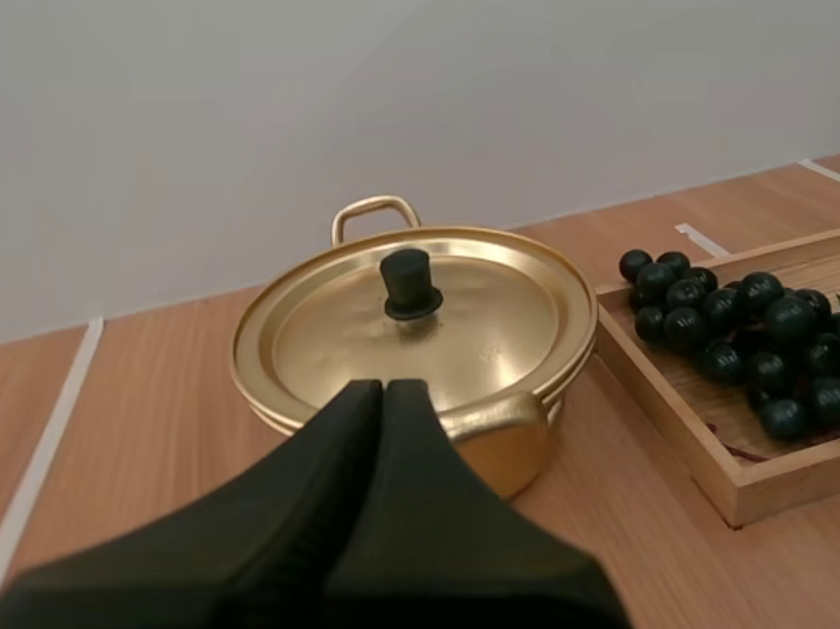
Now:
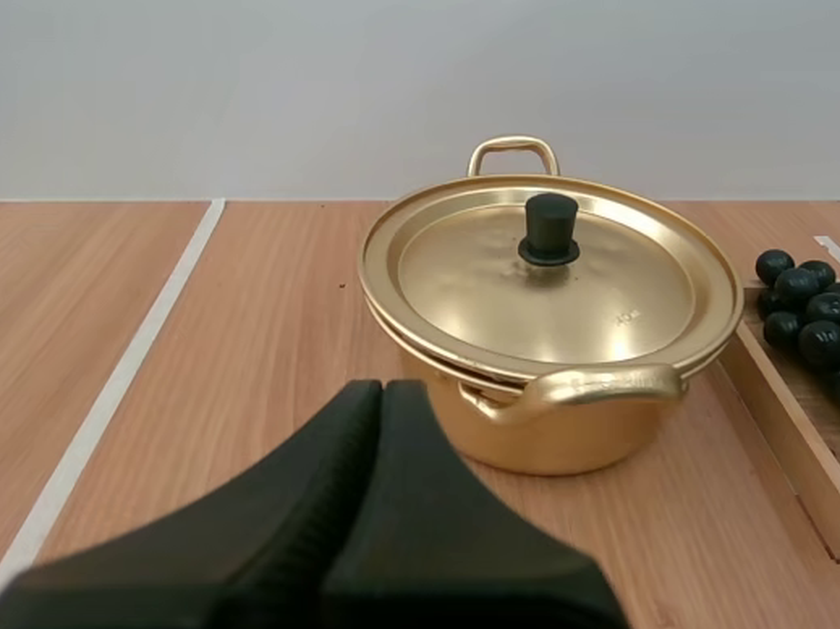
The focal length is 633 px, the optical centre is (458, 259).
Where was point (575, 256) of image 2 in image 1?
[439, 303]
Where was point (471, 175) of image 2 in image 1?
[334, 245]
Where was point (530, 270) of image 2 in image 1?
[398, 327]
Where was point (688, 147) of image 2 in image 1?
[545, 169]
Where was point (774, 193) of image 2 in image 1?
[633, 193]
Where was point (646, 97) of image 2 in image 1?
[494, 132]
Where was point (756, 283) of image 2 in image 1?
[623, 285]
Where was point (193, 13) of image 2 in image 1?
[26, 141]
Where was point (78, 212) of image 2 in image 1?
out of view
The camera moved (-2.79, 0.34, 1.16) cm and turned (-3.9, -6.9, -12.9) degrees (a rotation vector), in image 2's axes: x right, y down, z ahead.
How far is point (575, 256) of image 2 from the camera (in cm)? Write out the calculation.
Match in image 1: (439, 303)
Lens distortion: small
Without the rotation = (439, 303) rotated by (3.9, 6.9, 12.9) degrees = (510, 263)
Shift in x = 510 - 575 = -65 px
Pixels from centre = 510 - 458 = 52 px
Depth = (focal length * move right - pixels from centre * move ahead) / shift = (633 * (-2.79) - 52 * 1.16) / (-65) = (-1766.07 - 60.32) / (-65) = -1826.39 / (-65) = 28.1 cm
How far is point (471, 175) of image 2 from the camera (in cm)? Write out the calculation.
Match in image 1: (334, 245)
Lens distortion: small
Without the rotation = (334, 245) rotated by (3.9, 6.9, 12.9) degrees = (422, 184)
Shift in x = 422 - 471 = -49 px
Pixels from centre = 422 - 458 = -36 px
Depth = (focal length * move right - pixels from centre * move ahead) / shift = (633 * (-2.79) - (-36) * 1.16) / (-49) = (-1766.07 - (-41.76)) / (-49) = -1724.31 / (-49) = 35.2 cm
